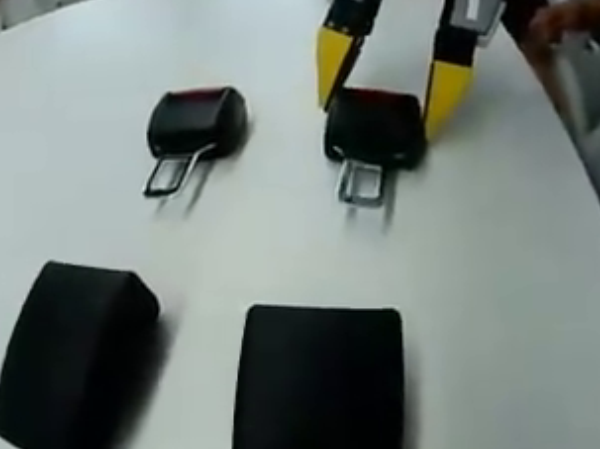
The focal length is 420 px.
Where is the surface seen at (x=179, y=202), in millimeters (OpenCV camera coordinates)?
(-62, -12, 212)

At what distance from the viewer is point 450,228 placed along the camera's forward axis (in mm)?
190

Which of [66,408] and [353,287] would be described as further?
[353,287]

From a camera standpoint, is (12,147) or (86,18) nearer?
(12,147)

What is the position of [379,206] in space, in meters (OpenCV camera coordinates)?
(0.038, -0.009, 0.200)

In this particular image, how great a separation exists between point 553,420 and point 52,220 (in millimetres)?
267

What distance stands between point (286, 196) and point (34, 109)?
0.275 m

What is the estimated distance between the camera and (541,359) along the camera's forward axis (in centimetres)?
14.3

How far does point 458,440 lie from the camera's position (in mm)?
126

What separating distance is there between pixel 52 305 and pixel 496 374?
0.172 meters

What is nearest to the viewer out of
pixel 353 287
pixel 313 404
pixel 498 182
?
pixel 313 404

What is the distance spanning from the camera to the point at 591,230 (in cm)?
18.6

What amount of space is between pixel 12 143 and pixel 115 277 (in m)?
0.236

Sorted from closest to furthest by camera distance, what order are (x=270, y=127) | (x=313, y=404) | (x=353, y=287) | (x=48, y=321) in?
(x=313, y=404) < (x=48, y=321) < (x=353, y=287) < (x=270, y=127)

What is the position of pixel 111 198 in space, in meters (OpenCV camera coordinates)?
(-0.105, -0.017, 0.219)

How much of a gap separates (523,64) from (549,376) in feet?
0.954

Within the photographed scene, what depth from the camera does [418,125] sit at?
8.59 inches

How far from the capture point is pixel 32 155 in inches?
10.39

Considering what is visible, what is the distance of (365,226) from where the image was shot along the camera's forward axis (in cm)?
19.3

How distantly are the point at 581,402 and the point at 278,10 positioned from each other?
1.418 feet

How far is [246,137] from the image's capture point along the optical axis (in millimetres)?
246

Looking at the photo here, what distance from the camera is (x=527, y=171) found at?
0.217 m

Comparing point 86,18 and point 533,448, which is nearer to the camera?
point 533,448
